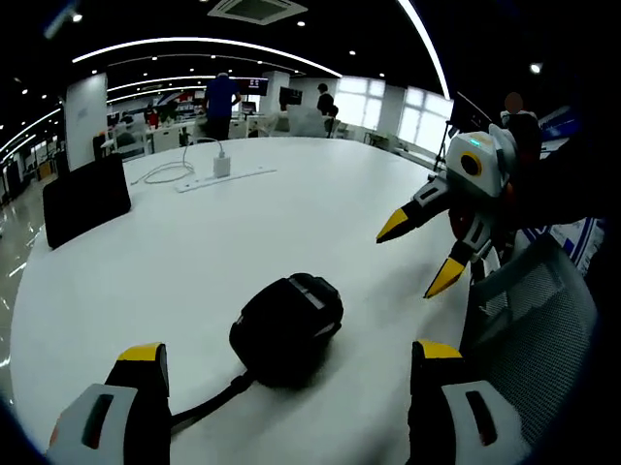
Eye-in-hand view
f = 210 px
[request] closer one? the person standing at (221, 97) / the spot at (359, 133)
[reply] person standing at (221, 97)
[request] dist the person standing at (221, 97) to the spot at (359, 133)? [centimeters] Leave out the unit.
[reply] 370
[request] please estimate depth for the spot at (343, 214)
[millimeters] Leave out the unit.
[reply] 405
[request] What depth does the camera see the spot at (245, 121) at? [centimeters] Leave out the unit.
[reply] 305
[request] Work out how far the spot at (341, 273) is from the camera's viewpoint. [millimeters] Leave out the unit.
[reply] 266
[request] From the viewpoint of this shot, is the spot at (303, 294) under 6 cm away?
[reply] no
